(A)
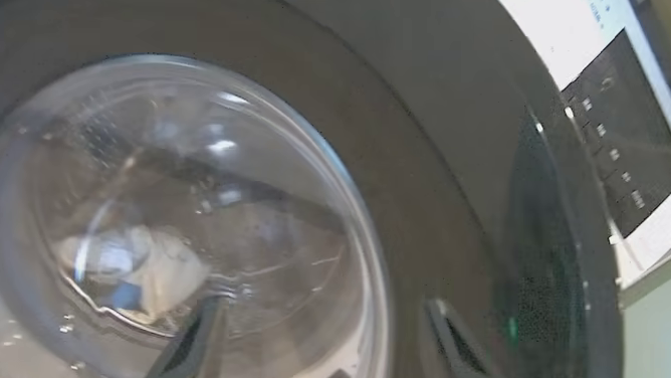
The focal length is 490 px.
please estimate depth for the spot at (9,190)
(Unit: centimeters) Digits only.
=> 35.8
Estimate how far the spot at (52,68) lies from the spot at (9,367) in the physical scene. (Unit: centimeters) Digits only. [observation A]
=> 25.4
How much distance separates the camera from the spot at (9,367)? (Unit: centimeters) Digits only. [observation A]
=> 38.9
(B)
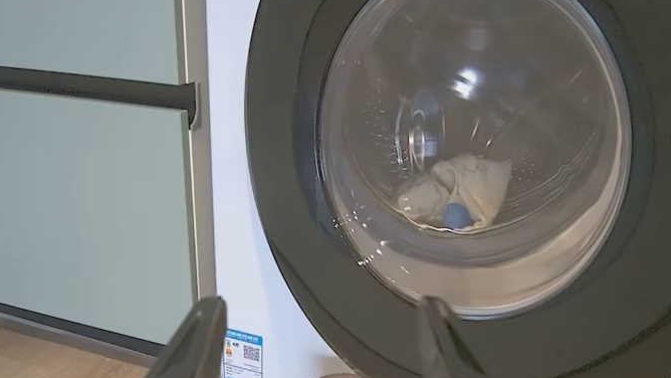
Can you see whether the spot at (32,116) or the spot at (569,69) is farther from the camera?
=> spot at (32,116)
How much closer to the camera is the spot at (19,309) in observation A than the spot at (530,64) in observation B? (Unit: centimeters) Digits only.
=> 10.4
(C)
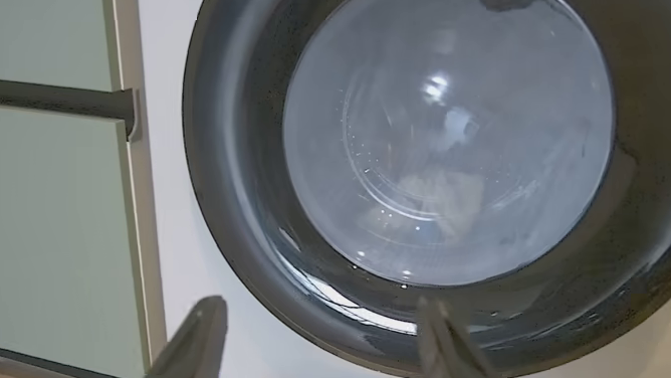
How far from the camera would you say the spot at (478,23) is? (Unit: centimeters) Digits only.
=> 43.1
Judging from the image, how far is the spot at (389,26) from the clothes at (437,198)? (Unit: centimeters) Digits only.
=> 16.8
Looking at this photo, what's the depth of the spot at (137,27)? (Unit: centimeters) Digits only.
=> 49.1
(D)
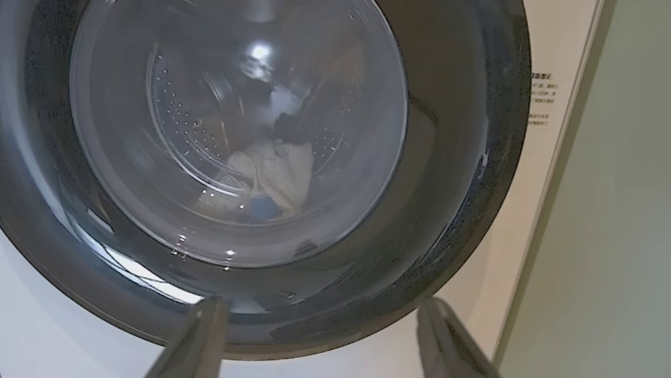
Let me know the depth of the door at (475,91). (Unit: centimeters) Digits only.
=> 40.7
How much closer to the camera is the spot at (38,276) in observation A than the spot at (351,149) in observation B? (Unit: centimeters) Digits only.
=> 18.6
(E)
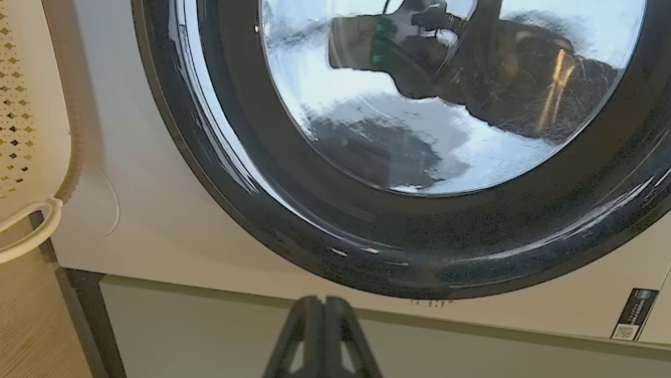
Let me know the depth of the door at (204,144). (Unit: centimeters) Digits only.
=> 44.8
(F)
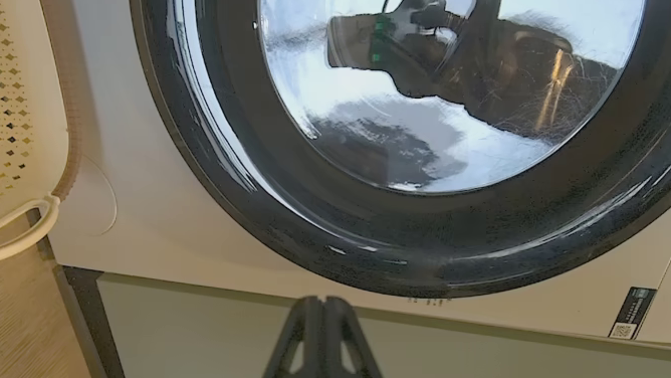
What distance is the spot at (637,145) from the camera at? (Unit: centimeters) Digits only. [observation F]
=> 39.8
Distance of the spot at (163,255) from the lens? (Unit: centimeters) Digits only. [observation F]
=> 56.6
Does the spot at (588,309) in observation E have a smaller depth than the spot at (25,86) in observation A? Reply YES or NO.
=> NO
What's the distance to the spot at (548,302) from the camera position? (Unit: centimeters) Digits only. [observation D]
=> 54.7
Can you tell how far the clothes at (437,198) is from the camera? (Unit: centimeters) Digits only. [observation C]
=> 49.7
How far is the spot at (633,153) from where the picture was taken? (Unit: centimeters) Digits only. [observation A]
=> 40.0
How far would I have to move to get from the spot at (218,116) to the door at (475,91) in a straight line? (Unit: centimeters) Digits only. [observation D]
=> 23.0
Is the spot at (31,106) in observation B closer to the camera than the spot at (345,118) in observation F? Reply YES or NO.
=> NO
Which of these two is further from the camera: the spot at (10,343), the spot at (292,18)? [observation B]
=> spot at (10,343)
